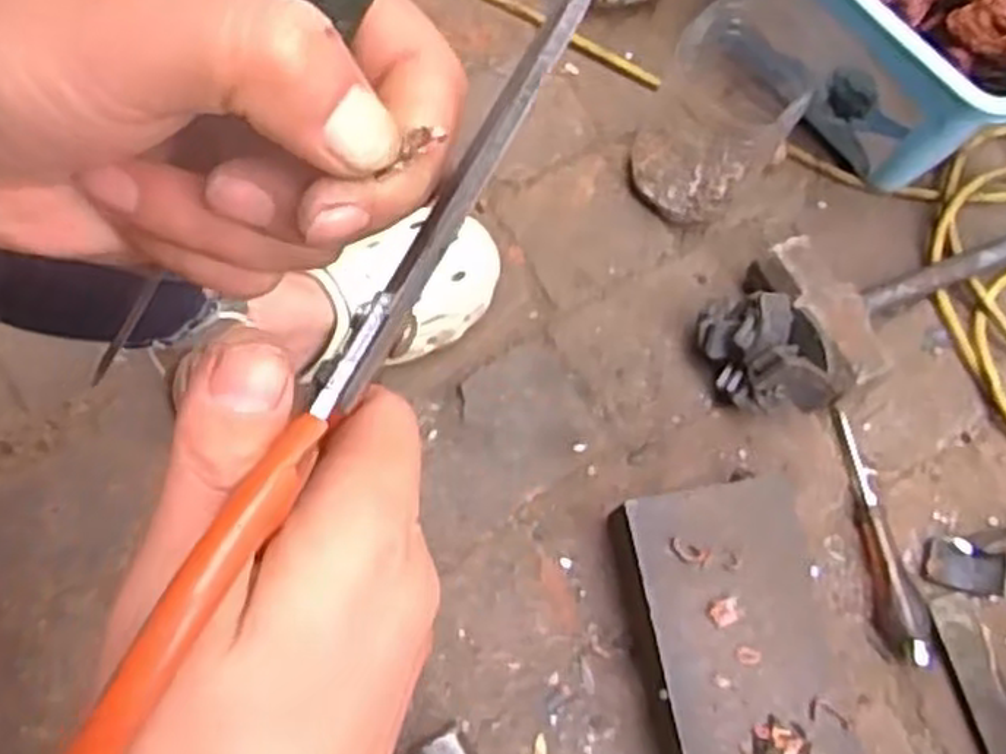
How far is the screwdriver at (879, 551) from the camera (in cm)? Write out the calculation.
Edges: (830, 408), (931, 662)
Physical size across the line of sight ≈ 19.6 cm
Size in the image = √((931 − 830)² + (662 − 408)²) = 273 px
Focal length ≈ 980 px
Depth = focal length × physical size ÷ size in the image = 980 × 19.6 ÷ 273 = 70.4 cm
